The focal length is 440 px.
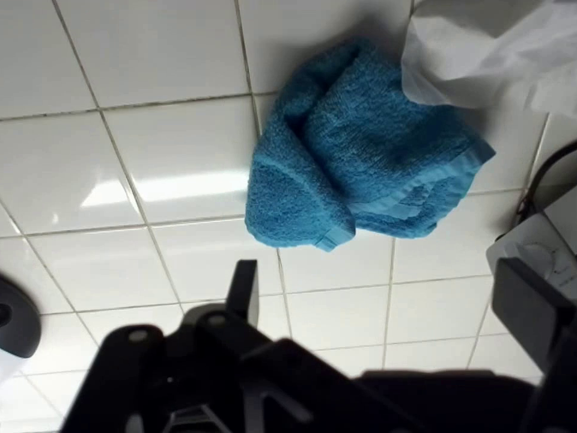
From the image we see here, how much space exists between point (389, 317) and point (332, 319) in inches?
2.59

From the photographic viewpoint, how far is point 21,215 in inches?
15.32

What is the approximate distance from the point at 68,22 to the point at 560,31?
309mm

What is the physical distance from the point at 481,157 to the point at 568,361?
0.785 ft

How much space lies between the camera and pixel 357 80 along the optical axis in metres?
0.285

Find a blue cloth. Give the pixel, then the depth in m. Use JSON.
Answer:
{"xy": [370, 145], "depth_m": 0.307}

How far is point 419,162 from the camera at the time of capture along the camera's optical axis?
1.006 feet

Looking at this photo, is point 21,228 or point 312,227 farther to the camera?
point 21,228

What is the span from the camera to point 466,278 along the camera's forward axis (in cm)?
45.6

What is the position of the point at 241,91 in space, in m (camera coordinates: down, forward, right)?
(-0.090, 0.318, -0.033)

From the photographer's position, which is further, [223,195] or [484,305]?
[484,305]

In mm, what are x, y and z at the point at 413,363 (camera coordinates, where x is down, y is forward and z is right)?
(190, 564, 161)

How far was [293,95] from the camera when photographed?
11.82 inches

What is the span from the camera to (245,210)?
358mm

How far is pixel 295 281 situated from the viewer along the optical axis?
453 mm

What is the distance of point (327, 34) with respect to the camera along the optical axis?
293mm

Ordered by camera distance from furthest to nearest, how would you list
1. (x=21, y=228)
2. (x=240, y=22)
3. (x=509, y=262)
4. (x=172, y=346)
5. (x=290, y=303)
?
(x=290, y=303)
(x=21, y=228)
(x=240, y=22)
(x=509, y=262)
(x=172, y=346)

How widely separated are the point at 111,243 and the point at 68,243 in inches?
1.53
